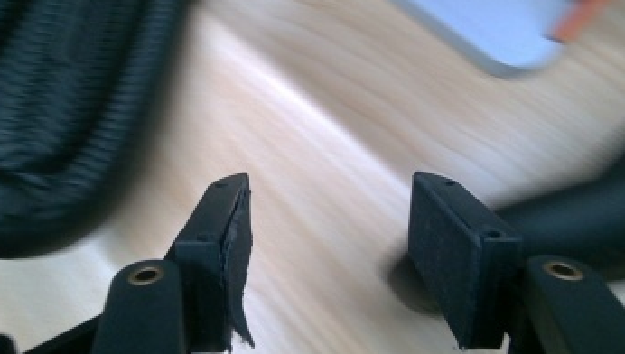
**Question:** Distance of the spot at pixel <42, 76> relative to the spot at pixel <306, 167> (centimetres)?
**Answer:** 14.1

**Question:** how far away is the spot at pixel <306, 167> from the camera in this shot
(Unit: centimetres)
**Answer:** 21.1

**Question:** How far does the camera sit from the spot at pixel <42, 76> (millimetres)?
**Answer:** 191

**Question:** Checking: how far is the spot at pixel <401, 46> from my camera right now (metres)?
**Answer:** 0.230

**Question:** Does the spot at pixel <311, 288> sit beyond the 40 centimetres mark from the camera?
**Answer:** nope

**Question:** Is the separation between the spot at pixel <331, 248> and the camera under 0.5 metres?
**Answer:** yep

